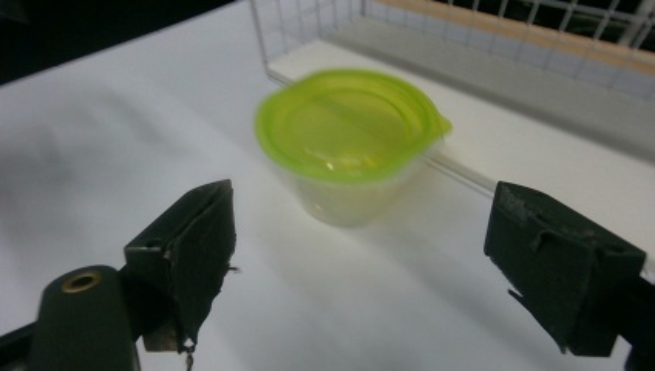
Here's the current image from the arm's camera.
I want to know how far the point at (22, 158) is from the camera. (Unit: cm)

Approximately 28.6 cm.

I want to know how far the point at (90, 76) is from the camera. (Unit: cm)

Approximately 37.9 cm.

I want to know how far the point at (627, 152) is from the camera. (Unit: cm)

Approximately 22.6 cm.

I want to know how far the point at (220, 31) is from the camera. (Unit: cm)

Approximately 44.0 cm.

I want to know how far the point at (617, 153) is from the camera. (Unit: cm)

Approximately 22.5 cm.

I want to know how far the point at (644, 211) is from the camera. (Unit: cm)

Approximately 19.4 cm.

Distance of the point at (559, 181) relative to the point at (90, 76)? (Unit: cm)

Approximately 46.6 cm.

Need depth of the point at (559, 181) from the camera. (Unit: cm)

Approximately 21.3 cm.

